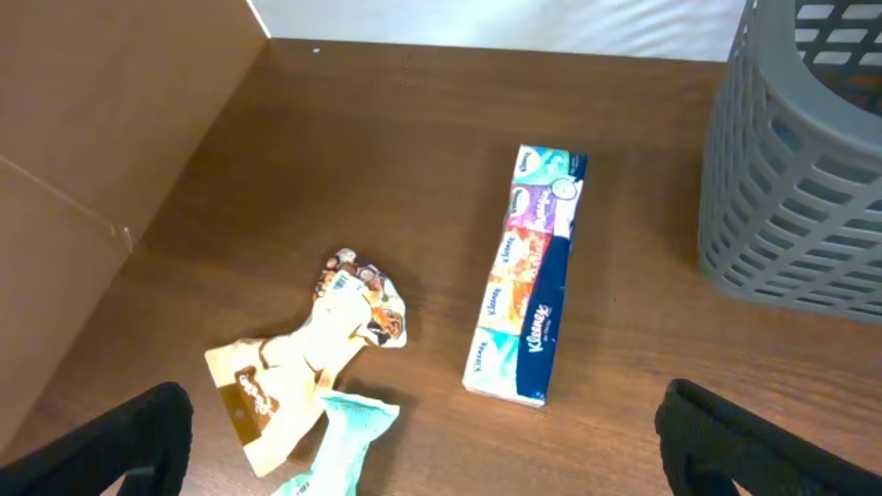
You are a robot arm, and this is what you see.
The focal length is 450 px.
Query: Suppose the robot picks up the long tissue pack, then the teal packet located at (363, 418). Which way does its hand move between the picks, left or right?
A) left B) right
Result: A
Query: In the camera image, which one lacks the other on its right side: the teal packet located at (363, 418) or the long tissue pack?
A) the long tissue pack B) the teal packet
Result: A
